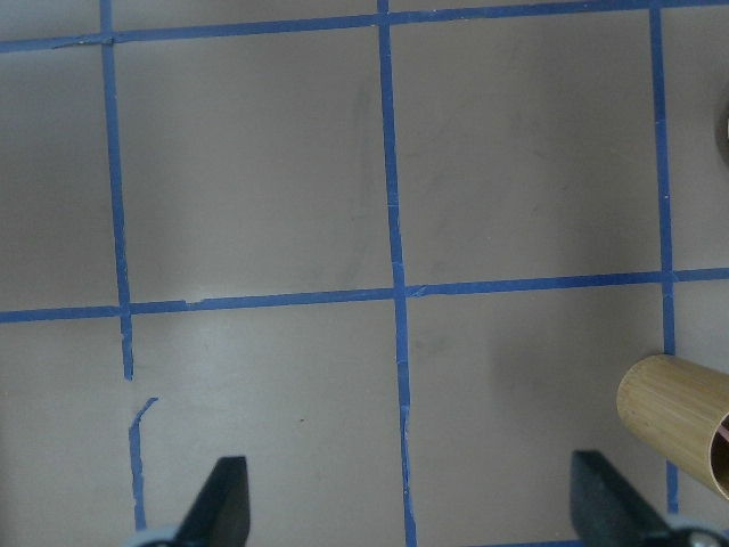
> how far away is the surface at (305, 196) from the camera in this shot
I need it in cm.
46.5 cm.
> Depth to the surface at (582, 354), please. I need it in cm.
47.0 cm.
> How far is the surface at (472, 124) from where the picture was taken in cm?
46.1 cm.
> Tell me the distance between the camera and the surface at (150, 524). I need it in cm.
48.1 cm.
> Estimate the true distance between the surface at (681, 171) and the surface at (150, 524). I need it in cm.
56.9 cm.
